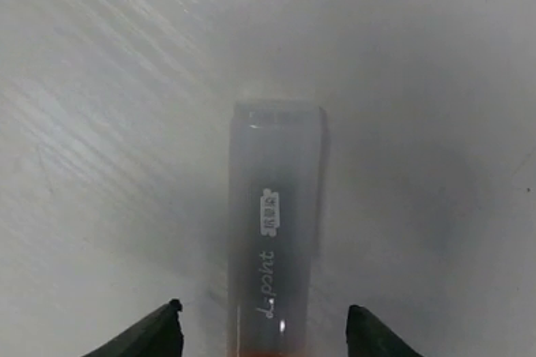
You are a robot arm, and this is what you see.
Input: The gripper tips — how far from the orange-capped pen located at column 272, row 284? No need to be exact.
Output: 1 cm.
